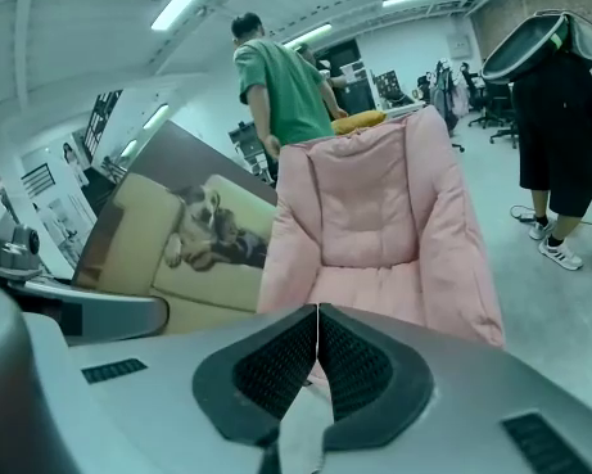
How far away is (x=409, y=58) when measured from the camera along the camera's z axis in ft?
9.314

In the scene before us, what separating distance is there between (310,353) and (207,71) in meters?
4.962

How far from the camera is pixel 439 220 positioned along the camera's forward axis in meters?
0.416

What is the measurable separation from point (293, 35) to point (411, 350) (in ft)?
15.724

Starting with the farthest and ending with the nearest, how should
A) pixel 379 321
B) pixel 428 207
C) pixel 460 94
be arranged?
pixel 460 94, pixel 428 207, pixel 379 321

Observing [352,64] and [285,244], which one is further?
[352,64]

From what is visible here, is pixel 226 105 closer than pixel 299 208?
No

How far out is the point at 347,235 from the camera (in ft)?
2.299

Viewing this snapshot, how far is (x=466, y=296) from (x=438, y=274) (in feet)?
0.312

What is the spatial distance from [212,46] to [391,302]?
14.632 ft

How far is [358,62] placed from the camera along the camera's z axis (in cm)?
334.5

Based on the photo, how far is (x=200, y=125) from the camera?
3826mm

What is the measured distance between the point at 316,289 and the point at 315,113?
854mm

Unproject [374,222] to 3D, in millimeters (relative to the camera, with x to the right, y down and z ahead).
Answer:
(279, -47, 658)

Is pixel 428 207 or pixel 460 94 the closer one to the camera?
pixel 428 207

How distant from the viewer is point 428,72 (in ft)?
9.343

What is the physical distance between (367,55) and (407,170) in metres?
4.869

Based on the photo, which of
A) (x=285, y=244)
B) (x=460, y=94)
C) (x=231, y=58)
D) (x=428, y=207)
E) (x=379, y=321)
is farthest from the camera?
(x=231, y=58)

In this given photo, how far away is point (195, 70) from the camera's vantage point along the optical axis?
2.853 metres

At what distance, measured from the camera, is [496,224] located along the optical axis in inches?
36.76

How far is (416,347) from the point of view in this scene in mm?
64

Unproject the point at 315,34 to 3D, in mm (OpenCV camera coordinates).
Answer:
(255, -3809, 2512)

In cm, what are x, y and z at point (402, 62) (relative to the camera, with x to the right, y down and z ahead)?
(234.6, -392.1, 294.1)
